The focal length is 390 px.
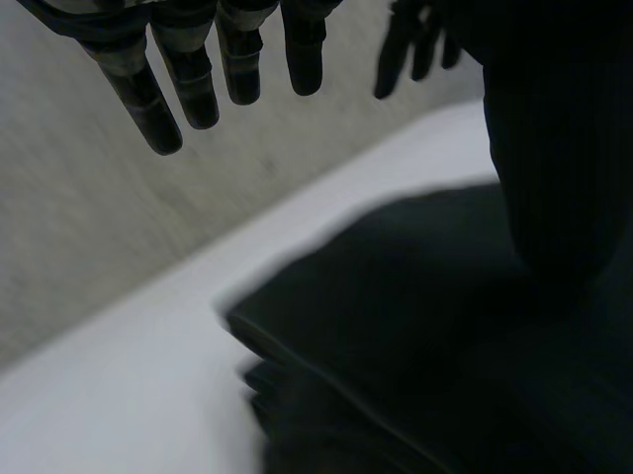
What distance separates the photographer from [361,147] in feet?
2.678

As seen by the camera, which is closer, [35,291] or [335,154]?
[35,291]

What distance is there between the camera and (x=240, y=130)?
67.7 cm

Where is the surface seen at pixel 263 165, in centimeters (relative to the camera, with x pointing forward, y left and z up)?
(70.7, 9.8, 13.6)

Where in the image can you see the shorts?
[415,336]

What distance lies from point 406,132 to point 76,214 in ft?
2.104

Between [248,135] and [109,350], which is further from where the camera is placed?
[248,135]

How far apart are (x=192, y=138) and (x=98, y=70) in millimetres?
158

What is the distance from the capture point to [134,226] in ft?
1.983

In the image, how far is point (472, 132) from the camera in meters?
0.709

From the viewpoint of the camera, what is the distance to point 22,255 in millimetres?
534

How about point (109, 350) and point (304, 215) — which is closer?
point (109, 350)

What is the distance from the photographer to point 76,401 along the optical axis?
391 mm

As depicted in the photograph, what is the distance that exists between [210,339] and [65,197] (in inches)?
13.07

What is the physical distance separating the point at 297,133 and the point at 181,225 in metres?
0.274

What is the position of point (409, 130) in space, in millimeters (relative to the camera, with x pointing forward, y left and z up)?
(844, -201, 239)

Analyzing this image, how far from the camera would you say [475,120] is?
0.774m

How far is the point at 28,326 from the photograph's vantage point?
546 mm
